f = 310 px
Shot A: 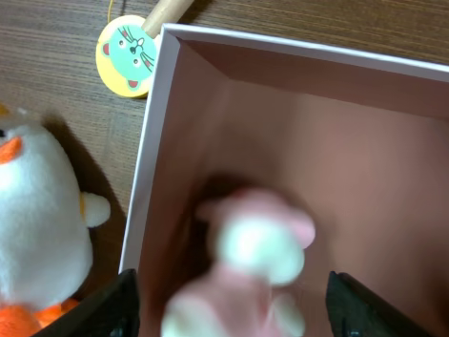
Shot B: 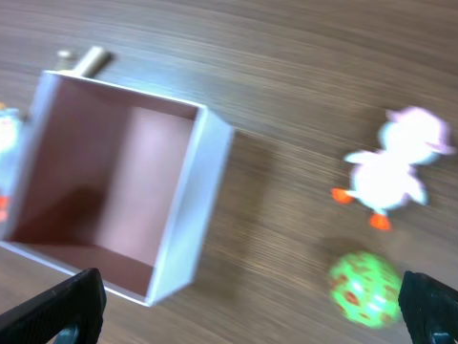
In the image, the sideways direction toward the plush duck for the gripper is right.
